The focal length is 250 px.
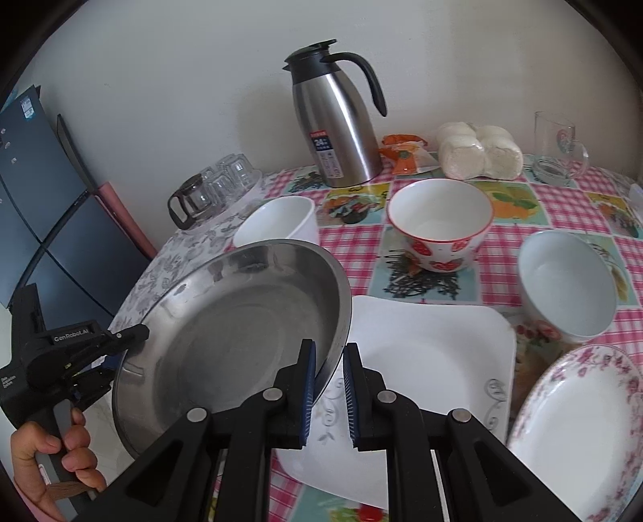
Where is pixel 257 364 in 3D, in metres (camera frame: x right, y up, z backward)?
(-0.050, -0.060, -0.170)

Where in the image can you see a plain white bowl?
(567,297)

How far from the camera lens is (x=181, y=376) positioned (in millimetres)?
185

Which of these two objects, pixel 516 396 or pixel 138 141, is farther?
pixel 138 141

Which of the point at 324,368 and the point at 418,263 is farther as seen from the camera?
the point at 418,263

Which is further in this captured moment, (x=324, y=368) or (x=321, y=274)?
(x=321, y=274)

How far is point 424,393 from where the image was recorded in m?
0.172

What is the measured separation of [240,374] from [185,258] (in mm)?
431

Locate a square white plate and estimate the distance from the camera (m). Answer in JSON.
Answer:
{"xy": [434, 353], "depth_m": 0.189}

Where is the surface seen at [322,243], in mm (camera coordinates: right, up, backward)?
(-6, 57, -347)

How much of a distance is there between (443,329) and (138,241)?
5.442 feet

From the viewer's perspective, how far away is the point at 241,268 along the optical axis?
0.235 meters

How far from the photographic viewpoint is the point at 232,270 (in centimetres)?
23.8

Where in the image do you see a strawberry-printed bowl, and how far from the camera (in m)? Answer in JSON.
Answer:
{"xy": [440, 225], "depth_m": 0.276}

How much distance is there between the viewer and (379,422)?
2.76 inches

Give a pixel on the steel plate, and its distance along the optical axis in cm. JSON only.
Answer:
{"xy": [241, 333], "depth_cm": 19.2}

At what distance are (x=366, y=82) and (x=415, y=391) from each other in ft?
1.813

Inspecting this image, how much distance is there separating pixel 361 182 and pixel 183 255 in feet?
1.380

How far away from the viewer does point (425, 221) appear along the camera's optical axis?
0.922ft

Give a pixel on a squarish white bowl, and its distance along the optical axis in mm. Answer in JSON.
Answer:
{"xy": [277, 221], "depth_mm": 364}

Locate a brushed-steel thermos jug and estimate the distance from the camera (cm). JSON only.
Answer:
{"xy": [338, 121], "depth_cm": 34.4}

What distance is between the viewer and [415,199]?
266 mm

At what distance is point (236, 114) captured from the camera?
52.8cm
